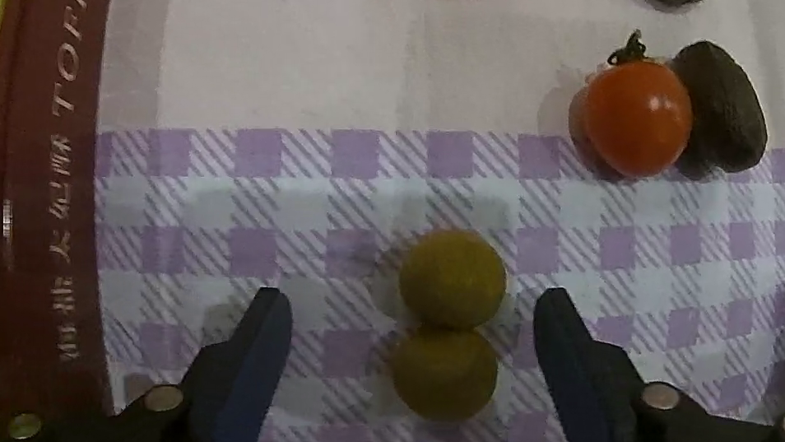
Query: width of the green fruit @ (452,275)? Use millimeters. No need to be exact.
Result: 24 millimeters
